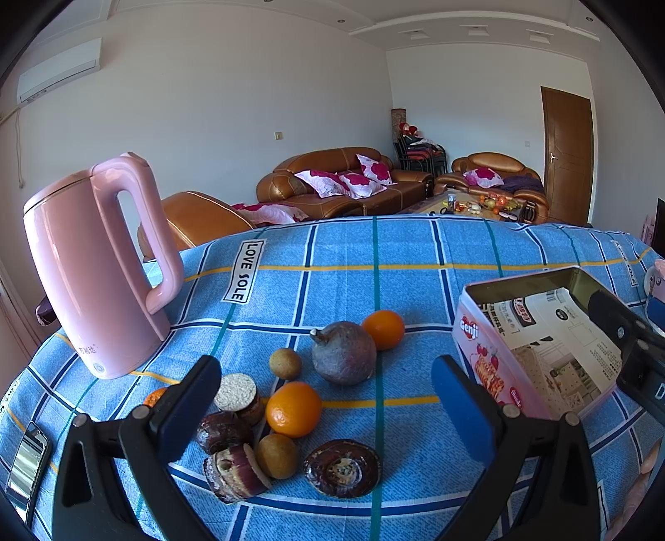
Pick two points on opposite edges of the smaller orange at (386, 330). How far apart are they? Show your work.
Actual size ≈ 3.4 cm
Edge pixels: (375, 311), (396, 345)
Size in the image = sqrt((396 - 375)^2 + (345 - 311)^2) = 40 px
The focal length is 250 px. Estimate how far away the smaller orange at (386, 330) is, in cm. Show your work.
Depth = focal length * actual size / size in the image = 250 * 3.4 / 40 = 21.2 cm
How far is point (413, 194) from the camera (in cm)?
260.0
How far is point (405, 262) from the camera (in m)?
0.275
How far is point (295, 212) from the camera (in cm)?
147.1
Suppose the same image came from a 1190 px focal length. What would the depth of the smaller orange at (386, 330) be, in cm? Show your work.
Depth = focal length * actual size / size in the image = 1190 * 3.4 / 40 = 101.2 cm
